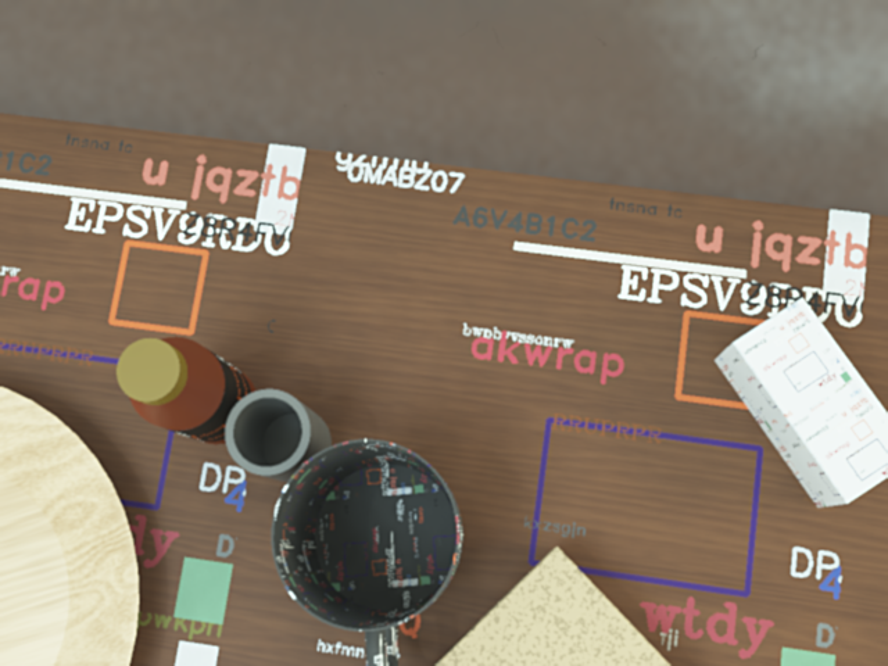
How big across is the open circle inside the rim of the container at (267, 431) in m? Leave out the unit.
0.036

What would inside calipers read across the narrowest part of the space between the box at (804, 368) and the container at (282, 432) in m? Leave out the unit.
0.221

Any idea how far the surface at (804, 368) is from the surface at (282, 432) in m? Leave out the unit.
0.286

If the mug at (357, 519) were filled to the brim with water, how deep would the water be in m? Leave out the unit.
0.091

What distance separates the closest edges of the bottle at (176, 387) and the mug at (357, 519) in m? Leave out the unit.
0.056

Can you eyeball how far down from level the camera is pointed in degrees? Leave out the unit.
78

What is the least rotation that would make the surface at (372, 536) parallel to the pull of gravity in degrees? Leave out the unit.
90

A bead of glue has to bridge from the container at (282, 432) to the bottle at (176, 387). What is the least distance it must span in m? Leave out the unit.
0.006

